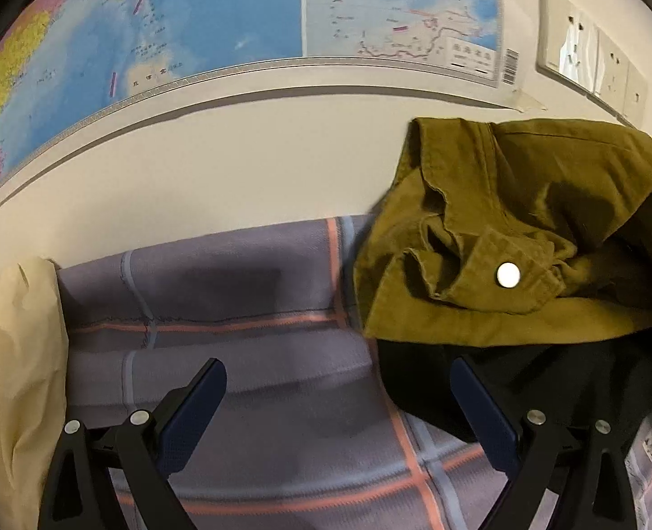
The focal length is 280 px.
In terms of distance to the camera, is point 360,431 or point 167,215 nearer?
point 360,431

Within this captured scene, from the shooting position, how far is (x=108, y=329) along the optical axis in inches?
7.79

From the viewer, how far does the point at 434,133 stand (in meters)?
0.168

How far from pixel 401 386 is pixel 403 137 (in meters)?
0.165

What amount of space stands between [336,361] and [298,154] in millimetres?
138

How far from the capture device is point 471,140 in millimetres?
170

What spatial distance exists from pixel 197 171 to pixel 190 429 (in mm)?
153

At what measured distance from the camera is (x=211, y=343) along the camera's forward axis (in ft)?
0.590

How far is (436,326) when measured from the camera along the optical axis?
0.145m

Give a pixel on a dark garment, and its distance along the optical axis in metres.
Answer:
[430, 385], 0.139 metres

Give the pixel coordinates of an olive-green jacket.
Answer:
[511, 241]

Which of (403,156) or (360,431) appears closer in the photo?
(360,431)

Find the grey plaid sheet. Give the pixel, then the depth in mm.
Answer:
(245, 296), 211 mm

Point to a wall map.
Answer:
(155, 38)

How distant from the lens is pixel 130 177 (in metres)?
0.148

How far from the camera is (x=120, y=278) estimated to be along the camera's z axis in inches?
7.32

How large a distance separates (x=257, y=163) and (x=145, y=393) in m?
0.177

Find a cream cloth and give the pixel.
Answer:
(20, 354)

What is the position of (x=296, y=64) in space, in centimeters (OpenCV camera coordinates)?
(-1.8, -11.6, 12.7)

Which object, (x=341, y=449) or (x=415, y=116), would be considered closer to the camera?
(x=341, y=449)

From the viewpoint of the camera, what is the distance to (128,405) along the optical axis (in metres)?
0.136

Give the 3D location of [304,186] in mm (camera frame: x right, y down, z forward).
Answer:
(-15, -55, 186)
